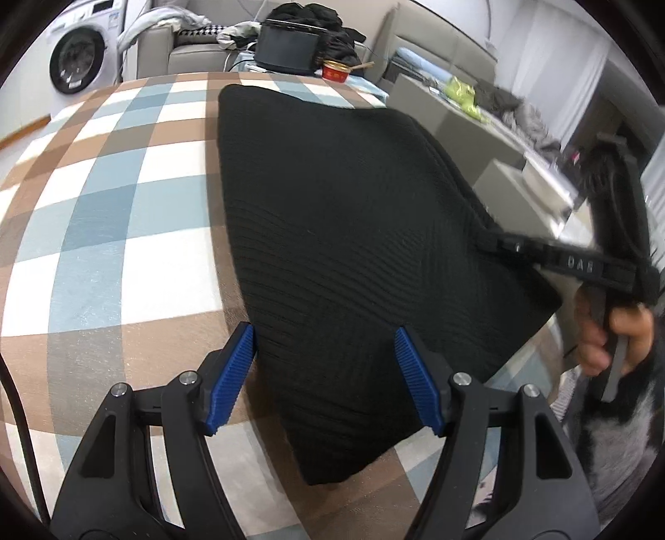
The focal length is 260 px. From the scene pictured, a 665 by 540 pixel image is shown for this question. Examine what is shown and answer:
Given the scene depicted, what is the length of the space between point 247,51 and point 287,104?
1.21 metres

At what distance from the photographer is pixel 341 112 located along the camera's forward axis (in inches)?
11.44

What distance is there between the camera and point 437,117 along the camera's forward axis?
625 mm

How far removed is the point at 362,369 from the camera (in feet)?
0.40

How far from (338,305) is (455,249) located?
12.3 cm

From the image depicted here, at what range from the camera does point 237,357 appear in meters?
0.09

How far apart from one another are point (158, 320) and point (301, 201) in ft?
0.41

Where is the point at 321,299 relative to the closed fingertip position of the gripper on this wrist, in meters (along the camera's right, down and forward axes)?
(-0.001, -0.015, 0.009)

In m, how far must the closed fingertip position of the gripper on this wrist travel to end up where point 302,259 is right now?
0.04

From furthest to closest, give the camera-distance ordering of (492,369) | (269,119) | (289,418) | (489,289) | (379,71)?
(379,71) → (269,119) → (489,289) → (492,369) → (289,418)

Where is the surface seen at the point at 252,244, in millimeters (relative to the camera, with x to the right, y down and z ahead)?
(-43, -11, 149)

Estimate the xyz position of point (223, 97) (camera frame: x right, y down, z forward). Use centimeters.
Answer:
(-12.1, -19.6, 24.2)

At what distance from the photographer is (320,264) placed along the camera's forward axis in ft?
0.50

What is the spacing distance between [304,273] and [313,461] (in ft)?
0.33

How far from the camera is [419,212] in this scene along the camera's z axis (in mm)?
208

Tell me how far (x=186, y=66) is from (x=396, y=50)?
207.7 cm

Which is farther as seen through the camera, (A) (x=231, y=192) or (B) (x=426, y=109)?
(B) (x=426, y=109)

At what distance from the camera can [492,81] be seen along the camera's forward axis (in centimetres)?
250.3

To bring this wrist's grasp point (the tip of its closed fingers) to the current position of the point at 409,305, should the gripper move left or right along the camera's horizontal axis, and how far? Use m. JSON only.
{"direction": "right", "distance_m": 0.053}

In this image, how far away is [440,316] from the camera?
0.15 metres

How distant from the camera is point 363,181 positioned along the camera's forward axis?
0.21 meters

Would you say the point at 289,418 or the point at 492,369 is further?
the point at 492,369

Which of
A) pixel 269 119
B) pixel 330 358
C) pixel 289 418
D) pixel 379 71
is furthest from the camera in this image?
pixel 379 71

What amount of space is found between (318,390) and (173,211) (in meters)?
0.17

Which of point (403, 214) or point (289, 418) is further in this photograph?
point (403, 214)

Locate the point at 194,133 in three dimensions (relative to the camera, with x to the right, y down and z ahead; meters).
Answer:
(-0.150, -0.148, 0.241)

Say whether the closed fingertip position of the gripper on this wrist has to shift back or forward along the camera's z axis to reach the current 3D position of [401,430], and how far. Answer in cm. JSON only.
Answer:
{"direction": "back", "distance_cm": 2.2}
